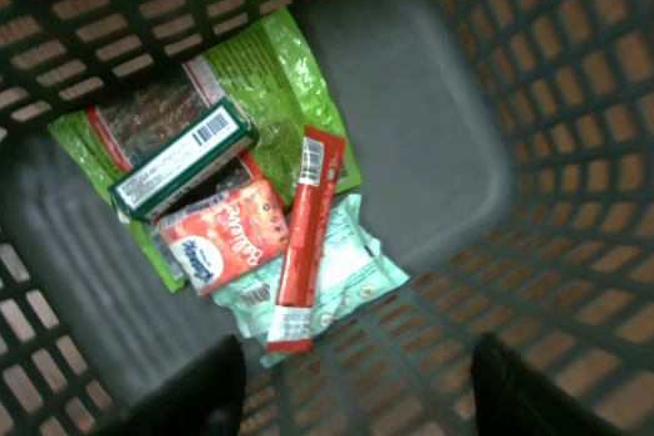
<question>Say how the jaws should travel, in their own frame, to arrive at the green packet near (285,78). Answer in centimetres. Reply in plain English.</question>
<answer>To get to the green packet near (285,78): 5.6 cm to the left, 2.8 cm up and 23.8 cm forward.</answer>
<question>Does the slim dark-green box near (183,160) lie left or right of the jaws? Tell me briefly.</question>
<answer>Left.</answer>
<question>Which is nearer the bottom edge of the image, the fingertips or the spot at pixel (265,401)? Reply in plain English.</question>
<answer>The spot at pixel (265,401) is nearer the bottom of the image than the fingertips.</answer>
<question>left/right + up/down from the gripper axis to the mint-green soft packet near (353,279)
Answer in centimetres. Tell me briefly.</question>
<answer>It's 0.6 cm to the left and 10.2 cm down.</answer>
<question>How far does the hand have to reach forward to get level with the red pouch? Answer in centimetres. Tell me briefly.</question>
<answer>15.6 cm ahead.</answer>
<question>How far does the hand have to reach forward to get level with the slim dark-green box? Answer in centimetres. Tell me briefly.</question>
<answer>The slim dark-green box is 16.7 cm ahead.</answer>
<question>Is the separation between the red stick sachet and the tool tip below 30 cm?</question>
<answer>yes</answer>
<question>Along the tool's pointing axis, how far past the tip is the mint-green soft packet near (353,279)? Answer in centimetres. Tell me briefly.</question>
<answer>Roughly 17.2 cm ahead of the tips.</answer>
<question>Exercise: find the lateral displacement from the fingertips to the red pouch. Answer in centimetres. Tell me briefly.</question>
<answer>That's 8.5 cm to the left.</answer>
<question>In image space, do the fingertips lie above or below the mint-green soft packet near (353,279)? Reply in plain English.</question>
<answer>The fingertips appear below the mint-green soft packet near (353,279) in the frame.</answer>
